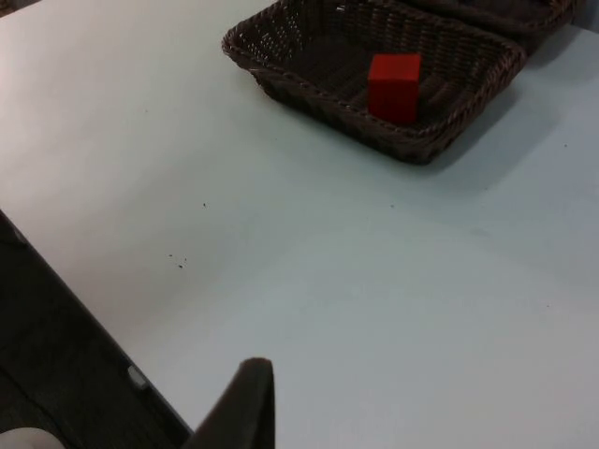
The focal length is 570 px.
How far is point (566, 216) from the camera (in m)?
0.514
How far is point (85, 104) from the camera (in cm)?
68.0
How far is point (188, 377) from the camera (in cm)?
43.3
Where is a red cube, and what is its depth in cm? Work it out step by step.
Position in the image: (394, 75)
Edges: (368, 89), (417, 89)
Size in the image = 417 - 368 = 49 px
Physical size ≈ 4.8 cm
Distance from the camera = focal length * physical size / size in the image = 570 * 4.8 / 49 = 55.8 cm
